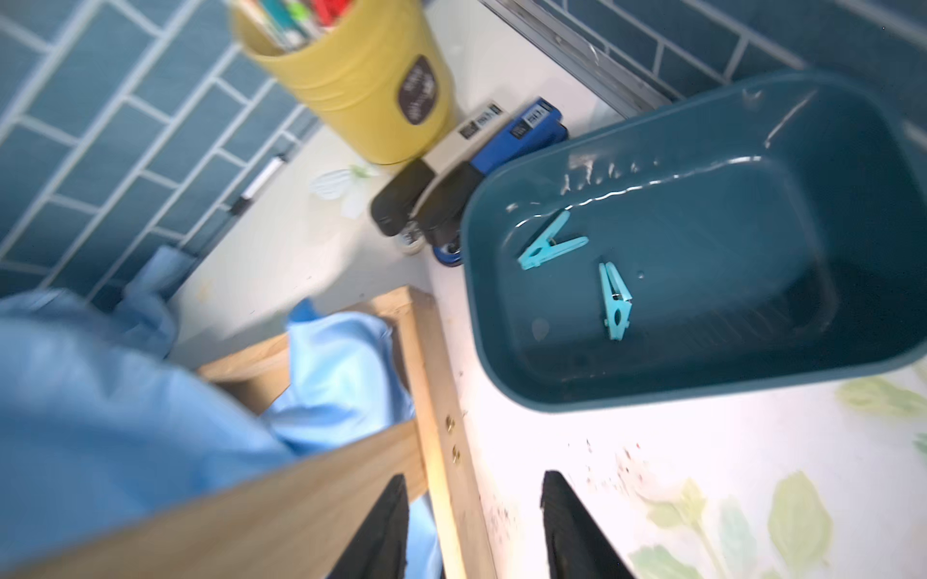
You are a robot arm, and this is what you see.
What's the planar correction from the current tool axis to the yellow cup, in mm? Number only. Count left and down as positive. 66, -113
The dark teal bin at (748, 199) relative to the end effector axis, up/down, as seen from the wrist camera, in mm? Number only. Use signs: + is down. -41
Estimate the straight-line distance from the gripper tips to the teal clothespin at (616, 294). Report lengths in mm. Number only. 207
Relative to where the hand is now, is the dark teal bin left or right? right
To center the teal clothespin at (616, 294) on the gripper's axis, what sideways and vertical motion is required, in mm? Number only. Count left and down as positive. -116, 25
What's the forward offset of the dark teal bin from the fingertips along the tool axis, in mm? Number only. 189
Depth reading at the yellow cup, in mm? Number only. 219
